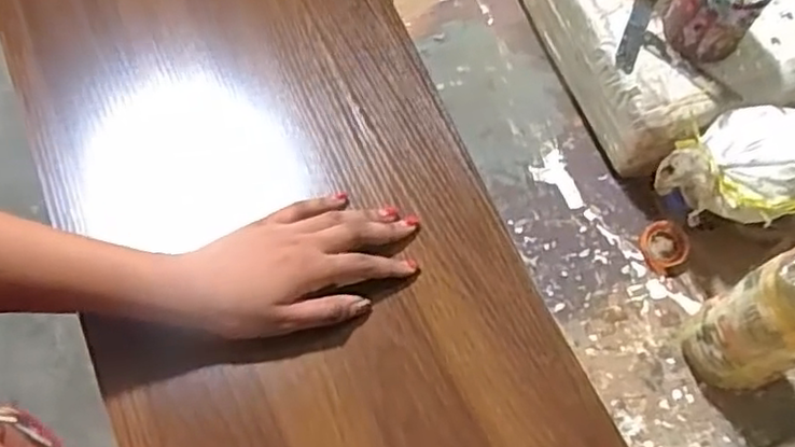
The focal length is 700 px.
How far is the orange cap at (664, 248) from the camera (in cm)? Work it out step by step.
Endpoints: (664, 219), (664, 276)
True span ~ 5.0 cm
Apparent span = 276 - 219 = 57 px
Distance from the camera = focal length * true span / apparent span = 700 * 5.0 / 57 = 61.4 cm
